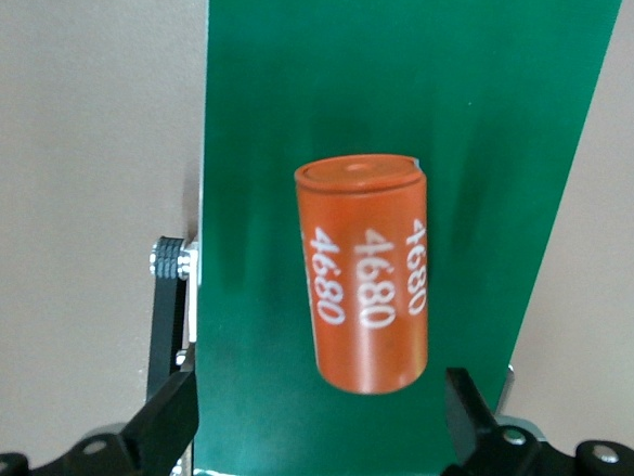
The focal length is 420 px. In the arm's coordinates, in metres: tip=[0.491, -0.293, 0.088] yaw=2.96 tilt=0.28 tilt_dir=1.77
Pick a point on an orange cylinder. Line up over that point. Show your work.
Orange cylinder: pixel (363, 270)
Going straight down, the gripper lands at: (320, 338)
Gap right in the picture ~ 0.014 m
Gap up in the picture ~ 0.053 m
Picture right, in the arm's axes = (cos(yaw), sin(yaw)) = (cos(2.96), sin(2.96)) = (-0.984, 0.181)
Picture up, in the arm's axes = (-sin(yaw), cos(yaw)) = (-0.181, -0.984)
Move = gap right * picture right + gap up * picture up = 0.014 * (-0.984, 0.181) + 0.053 * (-0.181, -0.984) = (-0.023, -0.050) m
Target = tip + move = (0.491, -0.293) + (-0.023, -0.050) = (0.468, -0.343) m
Distance to move = sqrt((-0.023)**2 + (-0.050)**2) = 0.055 m
Lined up already (within 0.02 m)? 0.055 >= 0.02, so no
